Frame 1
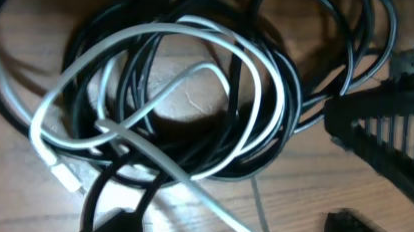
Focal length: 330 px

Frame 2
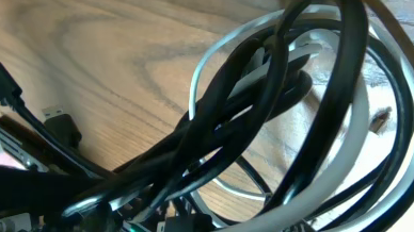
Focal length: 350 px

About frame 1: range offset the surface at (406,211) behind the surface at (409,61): 0.077 metres
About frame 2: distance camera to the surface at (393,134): 0.169 metres
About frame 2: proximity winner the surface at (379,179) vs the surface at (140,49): the surface at (379,179)
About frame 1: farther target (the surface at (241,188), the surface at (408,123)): the surface at (241,188)
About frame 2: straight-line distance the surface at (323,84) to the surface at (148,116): 0.151 metres
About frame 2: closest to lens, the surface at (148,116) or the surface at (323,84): the surface at (323,84)
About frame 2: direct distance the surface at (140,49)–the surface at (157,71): 0.020 metres
